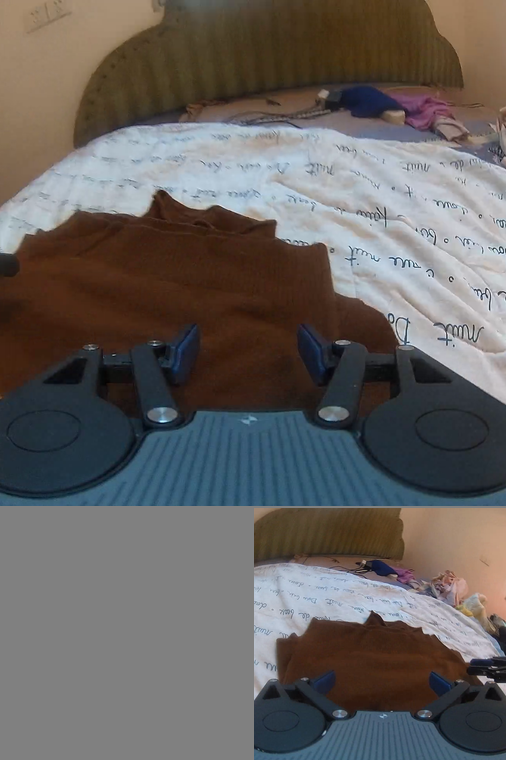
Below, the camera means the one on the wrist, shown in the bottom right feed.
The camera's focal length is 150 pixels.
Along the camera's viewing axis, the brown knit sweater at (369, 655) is 10 inches out.
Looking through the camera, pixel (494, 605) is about 66 inches away.
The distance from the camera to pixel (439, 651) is 14 inches.
